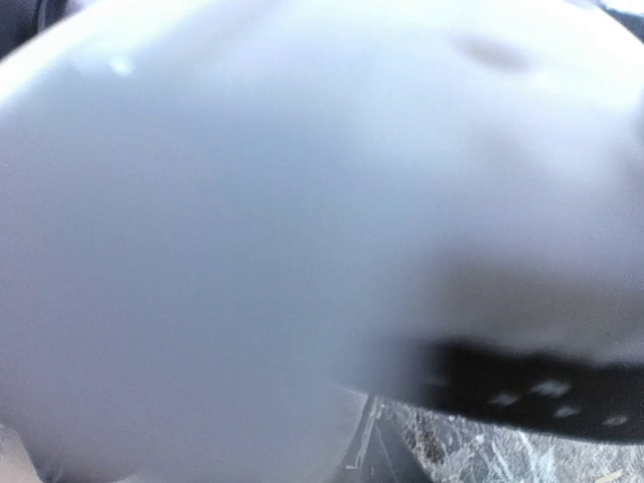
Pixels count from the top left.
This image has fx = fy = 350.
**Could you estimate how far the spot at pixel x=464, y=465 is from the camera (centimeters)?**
Approximately 14.4 centimeters.

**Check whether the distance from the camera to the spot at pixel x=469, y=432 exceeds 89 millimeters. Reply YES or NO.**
YES

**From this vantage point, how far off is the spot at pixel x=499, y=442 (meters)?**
About 0.152 meters from the camera.

